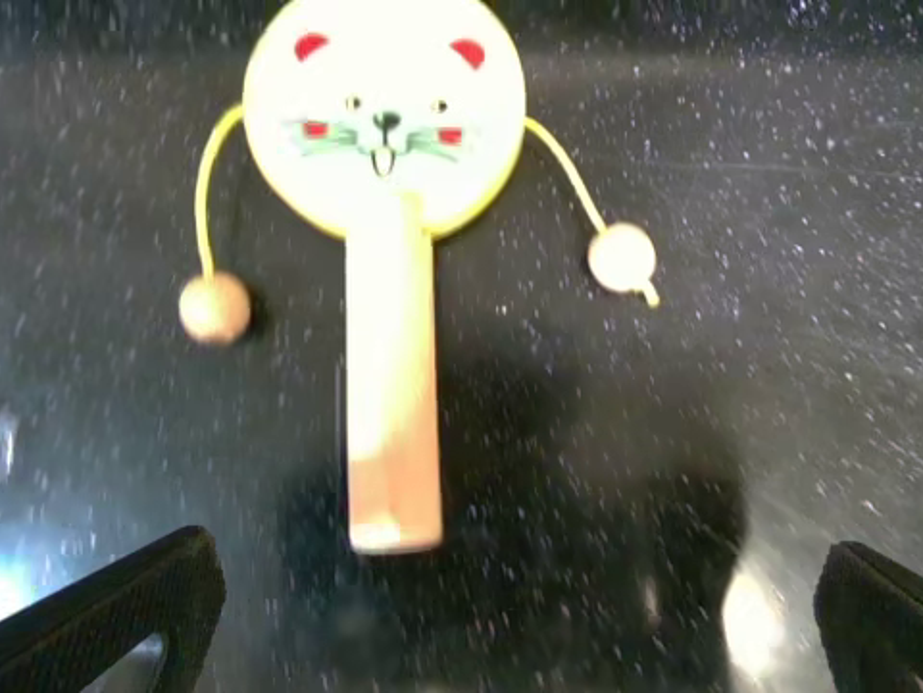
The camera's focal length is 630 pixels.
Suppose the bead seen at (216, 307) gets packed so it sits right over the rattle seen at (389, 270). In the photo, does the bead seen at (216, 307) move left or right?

right

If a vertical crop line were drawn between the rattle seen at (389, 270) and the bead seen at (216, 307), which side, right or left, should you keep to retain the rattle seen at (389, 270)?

right

